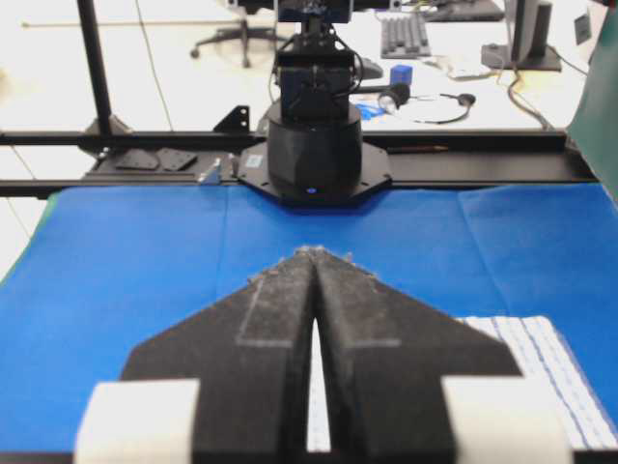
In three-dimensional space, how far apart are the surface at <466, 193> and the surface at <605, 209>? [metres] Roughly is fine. 0.17 metres
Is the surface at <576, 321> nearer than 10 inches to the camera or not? no
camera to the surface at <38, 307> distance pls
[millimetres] 609 millimetres
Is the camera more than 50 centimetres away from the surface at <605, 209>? yes
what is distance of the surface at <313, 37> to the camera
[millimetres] 679 millimetres
